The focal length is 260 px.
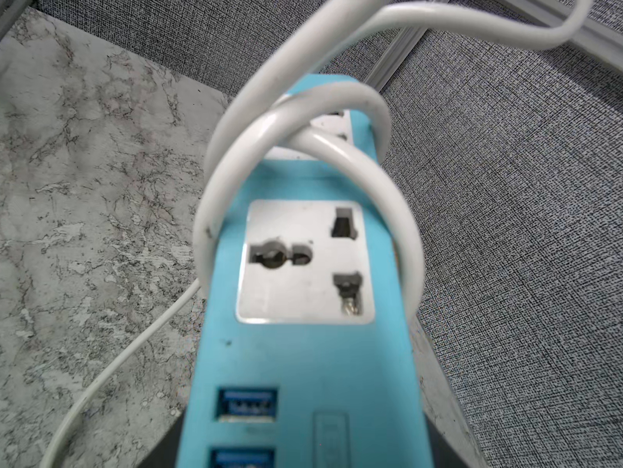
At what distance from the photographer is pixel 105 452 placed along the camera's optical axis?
0.213 metres

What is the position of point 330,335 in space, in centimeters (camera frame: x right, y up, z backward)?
(0.4, -2.3, -6.3)

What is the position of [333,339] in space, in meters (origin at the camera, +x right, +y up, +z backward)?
(0.005, -0.023, -0.063)

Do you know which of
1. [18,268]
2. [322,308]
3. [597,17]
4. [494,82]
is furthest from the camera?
[494,82]

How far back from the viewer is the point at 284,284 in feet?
0.224

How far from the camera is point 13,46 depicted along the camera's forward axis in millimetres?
367

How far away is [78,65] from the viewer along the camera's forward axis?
1.378 ft

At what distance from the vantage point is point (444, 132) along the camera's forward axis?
2.062 feet

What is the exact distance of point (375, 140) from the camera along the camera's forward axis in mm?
90

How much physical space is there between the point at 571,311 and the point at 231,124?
592 mm

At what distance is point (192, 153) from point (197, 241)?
17.85 inches

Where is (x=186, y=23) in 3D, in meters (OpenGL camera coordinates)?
(-0.276, 0.431, -0.554)

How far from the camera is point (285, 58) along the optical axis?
0.195 ft

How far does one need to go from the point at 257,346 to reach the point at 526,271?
58.2 centimetres

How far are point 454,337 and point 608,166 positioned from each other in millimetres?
367

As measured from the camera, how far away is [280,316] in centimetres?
6.5

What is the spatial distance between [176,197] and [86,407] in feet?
0.847

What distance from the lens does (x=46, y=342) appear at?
0.226m

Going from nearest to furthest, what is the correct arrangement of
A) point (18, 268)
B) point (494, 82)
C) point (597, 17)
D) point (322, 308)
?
point (322, 308) < point (18, 268) < point (597, 17) < point (494, 82)

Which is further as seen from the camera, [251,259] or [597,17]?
[597,17]

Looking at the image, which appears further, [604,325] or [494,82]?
[494,82]

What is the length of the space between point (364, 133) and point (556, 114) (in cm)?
58.9

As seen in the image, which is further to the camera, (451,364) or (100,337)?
(451,364)
